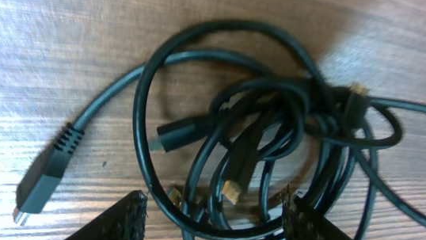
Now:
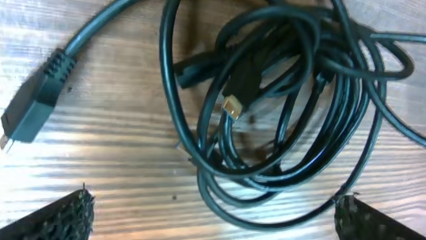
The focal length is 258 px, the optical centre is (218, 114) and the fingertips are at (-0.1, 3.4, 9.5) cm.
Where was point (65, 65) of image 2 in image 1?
[73, 139]
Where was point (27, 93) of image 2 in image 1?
[38, 167]
